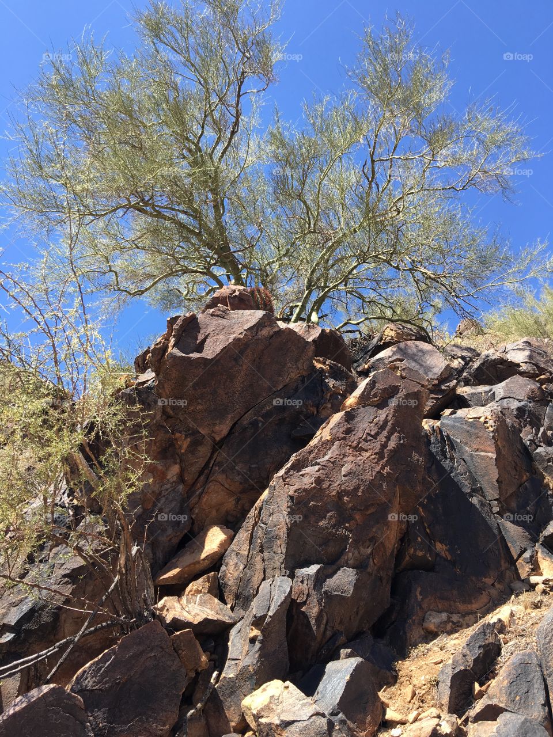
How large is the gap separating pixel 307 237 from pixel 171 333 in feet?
18.1

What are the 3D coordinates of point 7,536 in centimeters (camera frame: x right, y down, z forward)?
(-248, 154, 553)

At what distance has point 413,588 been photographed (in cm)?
594

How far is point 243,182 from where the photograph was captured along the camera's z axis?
12773 mm

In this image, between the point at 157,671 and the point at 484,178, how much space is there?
10.7m

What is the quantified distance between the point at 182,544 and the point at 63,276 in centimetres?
597

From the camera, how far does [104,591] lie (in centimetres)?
616

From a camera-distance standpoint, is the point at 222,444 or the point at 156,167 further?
the point at 156,167

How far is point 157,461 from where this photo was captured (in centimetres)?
721

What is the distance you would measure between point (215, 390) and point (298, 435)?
1156 millimetres

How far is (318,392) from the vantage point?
780cm

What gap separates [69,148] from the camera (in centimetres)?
1118

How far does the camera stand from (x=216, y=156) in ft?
43.2

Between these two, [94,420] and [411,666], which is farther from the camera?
[94,420]

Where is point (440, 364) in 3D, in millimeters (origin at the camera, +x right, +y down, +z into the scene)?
(2431, -55, 8891)

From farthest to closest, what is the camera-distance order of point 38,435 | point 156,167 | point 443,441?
1. point 156,167
2. point 443,441
3. point 38,435

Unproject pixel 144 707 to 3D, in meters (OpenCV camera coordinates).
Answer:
(-1.11, 2.86, 5.07)

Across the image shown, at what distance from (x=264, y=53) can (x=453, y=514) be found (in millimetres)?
10109

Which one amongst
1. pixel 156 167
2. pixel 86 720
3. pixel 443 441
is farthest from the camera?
pixel 156 167

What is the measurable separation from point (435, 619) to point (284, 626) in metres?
1.48

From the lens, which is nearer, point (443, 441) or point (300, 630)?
point (300, 630)

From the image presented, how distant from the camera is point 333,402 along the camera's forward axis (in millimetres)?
7746

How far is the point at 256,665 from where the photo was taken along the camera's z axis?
205 inches
